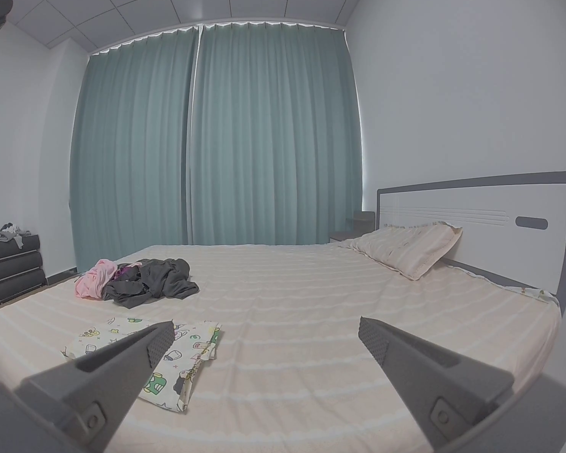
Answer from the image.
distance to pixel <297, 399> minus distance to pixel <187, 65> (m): -1.31
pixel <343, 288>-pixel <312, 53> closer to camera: pixel <343, 288>
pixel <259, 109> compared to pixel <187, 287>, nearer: pixel <187, 287>
